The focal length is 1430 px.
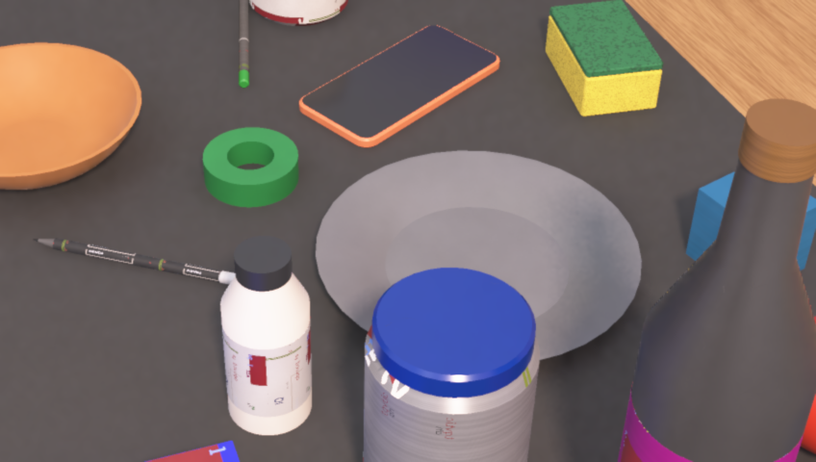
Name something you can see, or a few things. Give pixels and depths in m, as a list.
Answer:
- sponge (603, 58): 1.030 m
- phone (398, 86): 1.053 m

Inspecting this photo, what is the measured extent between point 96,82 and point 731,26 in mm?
1918

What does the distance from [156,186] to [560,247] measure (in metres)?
0.28

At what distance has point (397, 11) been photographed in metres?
1.15

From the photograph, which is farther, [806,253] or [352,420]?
[806,253]

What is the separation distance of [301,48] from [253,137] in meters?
0.14

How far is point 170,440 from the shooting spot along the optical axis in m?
0.80

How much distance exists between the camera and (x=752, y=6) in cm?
277.9

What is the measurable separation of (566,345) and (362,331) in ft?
0.41

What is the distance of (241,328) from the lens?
2.465 ft

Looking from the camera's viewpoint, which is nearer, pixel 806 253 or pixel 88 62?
pixel 806 253

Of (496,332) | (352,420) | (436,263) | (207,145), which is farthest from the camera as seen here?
(207,145)

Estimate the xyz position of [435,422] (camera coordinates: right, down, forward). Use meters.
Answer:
(0.013, 0.089, 0.667)

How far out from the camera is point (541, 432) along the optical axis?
2.651ft

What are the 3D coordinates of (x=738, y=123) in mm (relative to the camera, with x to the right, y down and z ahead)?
(242, -78, 1043)

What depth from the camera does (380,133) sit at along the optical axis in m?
1.01

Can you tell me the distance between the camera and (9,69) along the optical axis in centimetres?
102.3

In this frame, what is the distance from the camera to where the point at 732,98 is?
2.54 meters
